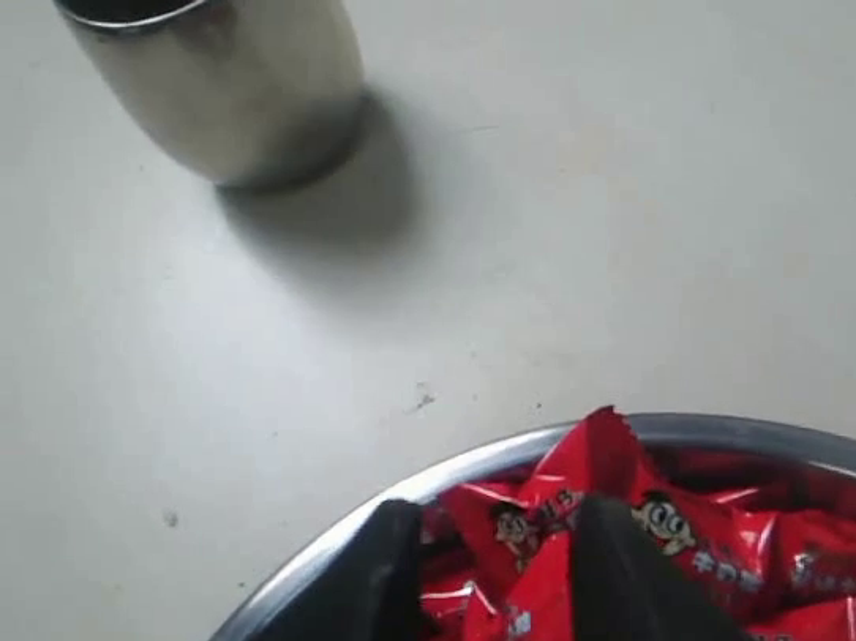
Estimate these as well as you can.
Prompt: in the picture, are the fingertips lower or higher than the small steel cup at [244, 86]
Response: Lower

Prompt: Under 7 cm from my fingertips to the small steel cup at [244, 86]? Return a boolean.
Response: False

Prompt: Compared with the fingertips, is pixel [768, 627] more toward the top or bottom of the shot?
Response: Bottom

